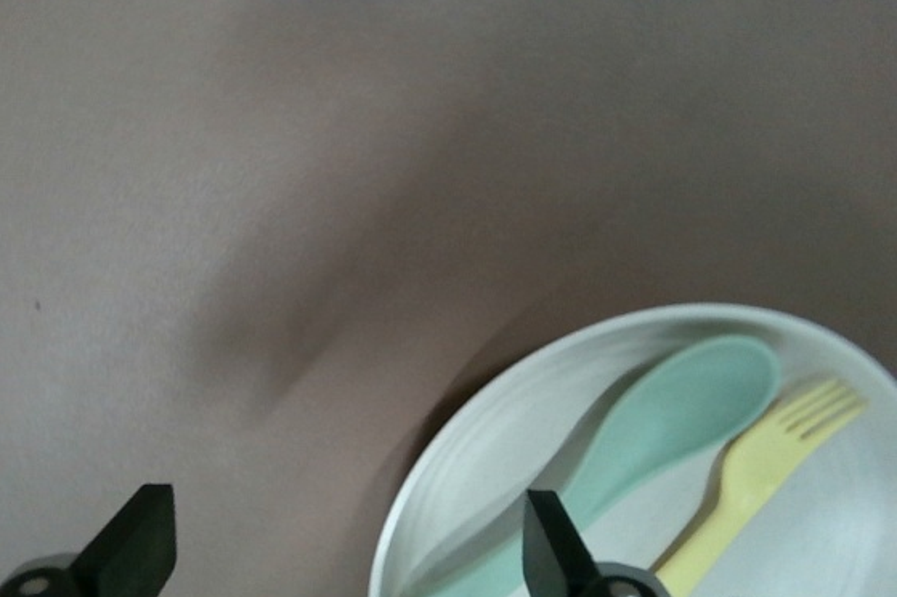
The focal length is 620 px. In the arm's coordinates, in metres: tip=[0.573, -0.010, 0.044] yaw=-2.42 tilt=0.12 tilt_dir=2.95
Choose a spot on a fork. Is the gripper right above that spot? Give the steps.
Fork: pixel (766, 453)
Where the gripper would land: (347, 452)
Gap right in the picture ≈ 0.147 m
Gap up in the picture ≈ -0.007 m
Picture right, in the arm's axes = (cos(yaw), sin(yaw)) = (cos(-2.42), sin(-2.42)) = (-0.751, -0.661)
Picture up, in the arm's axes = (-sin(yaw), cos(yaw)) = (0.661, -0.751)
Move = gap right × picture right + gap up × picture up = 0.147 × (-0.751, -0.661) + (-0.007) × (0.661, -0.751) = (-0.115, -0.092) m
New position = tip + move = (0.573, -0.010) + (-0.115, -0.092) = (0.458, -0.102) m
Distance to move = √((-0.115)² + (-0.092)²) = 0.147 m
Lined up (within 0.02 m)? 0.147 ≥ 0.02, so no
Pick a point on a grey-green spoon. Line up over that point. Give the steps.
Grey-green spoon: pixel (710, 389)
Where the gripper would land: (347, 452)
Gap right in the picture ≈ 0.118 m
Gap up in the picture ≈ 0.021 m
Picture right, in the arm's axes = (cos(yaw), sin(yaw)) = (cos(-2.42), sin(-2.42)) = (-0.751, -0.661)
Picture up, in the arm's axes = (-sin(yaw), cos(yaw)) = (0.661, -0.751)
Move = gap right × picture right + gap up × picture up = 0.118 × (-0.751, -0.661) + 0.021 × (0.661, -0.751) = (-0.075, -0.094) m
New position = tip + move = (0.573, -0.010) + (-0.075, -0.094) = (0.498, -0.104) m
Distance to move = √((-0.075)² + (-0.094)²) = 0.120 m
Lined up already (within 0.02 m)? 0.120 ≥ 0.02, so no
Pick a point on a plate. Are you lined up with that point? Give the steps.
Plate: pixel (812, 554)
Where the gripper would land: (347, 452)
Gap right in the picture ≈ 0.174 m
Gap up in the picture ≈ -0.052 m
Picture right, in the arm's axes = (cos(yaw), sin(yaw)) = (cos(-2.42), sin(-2.42)) = (-0.751, -0.661)
Picture up, in the arm's axes = (-sin(yaw), cos(yaw)) = (0.661, -0.751)
Move = gap right × picture right + gap up × picture up = 0.174 × (-0.751, -0.661) + (-0.052) × (0.661, -0.751) = (-0.165, -0.076) m
New position = tip + move = (0.573, -0.010) + (-0.165, -0.076) = (0.408, -0.086) m
Distance to move = √((-0.165)² + (-0.076)²) = 0.182 m
Lined up (within 0.02 m)? 0.182 ≥ 0.02, so no
